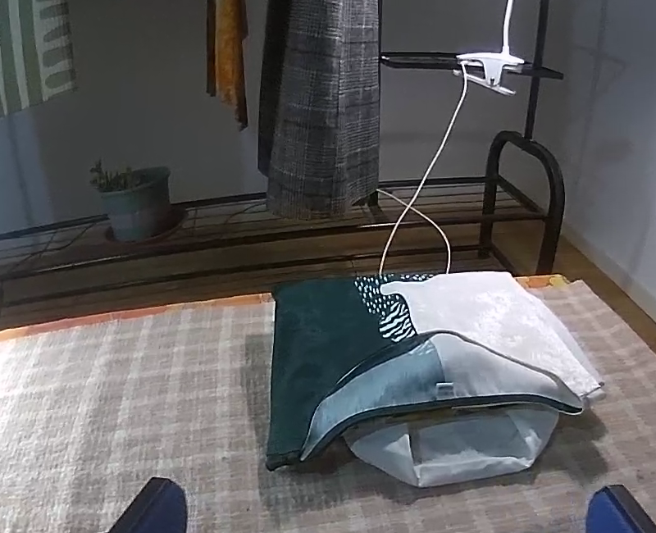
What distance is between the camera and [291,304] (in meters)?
0.503

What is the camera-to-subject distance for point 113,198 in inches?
36.25

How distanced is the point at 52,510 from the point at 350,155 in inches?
25.14

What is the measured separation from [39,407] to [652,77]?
5.063 feet

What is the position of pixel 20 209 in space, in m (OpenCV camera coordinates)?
(-1.015, -0.216, 1.437)

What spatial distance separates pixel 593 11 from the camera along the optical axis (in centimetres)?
135.9

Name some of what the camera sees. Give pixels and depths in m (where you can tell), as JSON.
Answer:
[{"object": "black rack", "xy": [545, 203]}, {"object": "plant pot", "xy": [137, 204], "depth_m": 0.929}]

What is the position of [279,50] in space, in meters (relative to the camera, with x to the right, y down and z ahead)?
(-0.081, -0.336, 0.733)

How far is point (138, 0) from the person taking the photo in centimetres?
126.3

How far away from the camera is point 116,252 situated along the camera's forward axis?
970mm

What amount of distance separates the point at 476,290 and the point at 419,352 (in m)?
0.132

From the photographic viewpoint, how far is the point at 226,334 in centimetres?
53.2

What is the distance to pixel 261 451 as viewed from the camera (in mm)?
383

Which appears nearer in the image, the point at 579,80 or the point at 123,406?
the point at 123,406

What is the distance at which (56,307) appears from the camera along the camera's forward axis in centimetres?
116.4

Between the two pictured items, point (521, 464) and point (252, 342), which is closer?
point (521, 464)

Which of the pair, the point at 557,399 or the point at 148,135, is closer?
the point at 557,399

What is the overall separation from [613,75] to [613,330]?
46.08 inches
